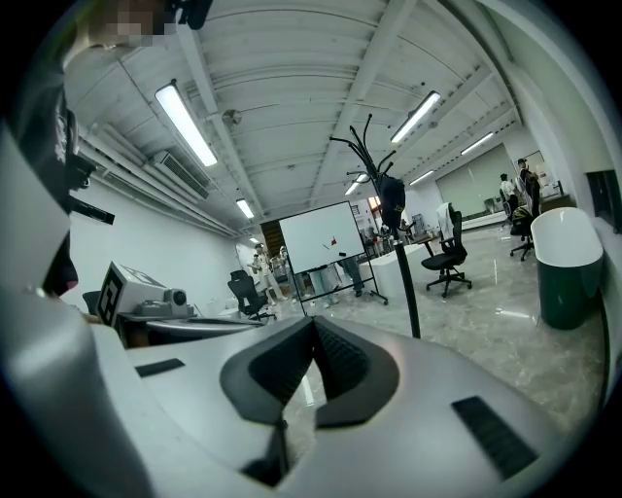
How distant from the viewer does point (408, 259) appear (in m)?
2.340

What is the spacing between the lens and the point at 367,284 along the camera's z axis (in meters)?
2.685

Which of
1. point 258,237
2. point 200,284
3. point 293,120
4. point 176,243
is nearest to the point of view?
point 293,120

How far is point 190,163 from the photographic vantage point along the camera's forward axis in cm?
170.8

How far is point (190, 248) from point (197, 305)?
1.252 metres

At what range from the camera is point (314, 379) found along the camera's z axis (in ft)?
3.476

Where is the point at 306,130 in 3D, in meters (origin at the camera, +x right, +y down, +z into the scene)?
(-0.099, -1.842, 2.025)

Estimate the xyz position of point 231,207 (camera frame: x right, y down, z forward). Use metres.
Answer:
(-2.241, -1.036, 3.715)

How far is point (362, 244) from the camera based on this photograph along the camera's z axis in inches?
91.11

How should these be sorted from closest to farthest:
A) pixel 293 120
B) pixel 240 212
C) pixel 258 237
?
pixel 293 120, pixel 240 212, pixel 258 237

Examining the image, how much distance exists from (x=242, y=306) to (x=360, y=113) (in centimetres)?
394.2

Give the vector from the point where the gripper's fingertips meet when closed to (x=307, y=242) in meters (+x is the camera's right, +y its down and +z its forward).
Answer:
(-0.074, -0.091, 2.193)

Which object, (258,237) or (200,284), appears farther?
(258,237)

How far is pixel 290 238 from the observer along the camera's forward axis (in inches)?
90.15

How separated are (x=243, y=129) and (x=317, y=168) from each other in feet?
6.506

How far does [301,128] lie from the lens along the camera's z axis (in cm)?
196.0

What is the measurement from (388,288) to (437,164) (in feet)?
16.026

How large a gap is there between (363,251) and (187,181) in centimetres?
306.7

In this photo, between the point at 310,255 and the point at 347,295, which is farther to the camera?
the point at 347,295

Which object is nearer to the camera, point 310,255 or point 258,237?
point 310,255

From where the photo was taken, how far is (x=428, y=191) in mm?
4505

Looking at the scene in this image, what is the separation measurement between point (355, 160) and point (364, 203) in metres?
1.749

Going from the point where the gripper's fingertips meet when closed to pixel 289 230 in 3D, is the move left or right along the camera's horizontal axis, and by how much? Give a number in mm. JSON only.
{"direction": "left", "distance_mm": 367}

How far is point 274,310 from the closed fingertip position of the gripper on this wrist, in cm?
363.8

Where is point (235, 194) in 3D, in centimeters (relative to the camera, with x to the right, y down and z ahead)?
(-182.8, -121.1, 316.0)

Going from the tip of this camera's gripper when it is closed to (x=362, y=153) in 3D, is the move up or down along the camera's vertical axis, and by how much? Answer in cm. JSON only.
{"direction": "up", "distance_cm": 60.3}

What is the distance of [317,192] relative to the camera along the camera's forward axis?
165.40 inches
